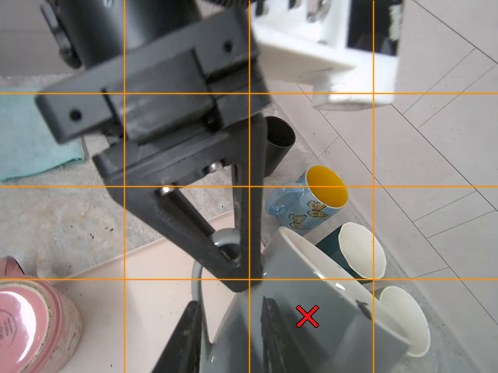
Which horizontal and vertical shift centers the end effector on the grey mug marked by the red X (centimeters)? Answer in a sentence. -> The horizontal and vertical correction to target the grey mug marked by the red X is 3.4 centimeters to the right and 0.8 centimeters down.
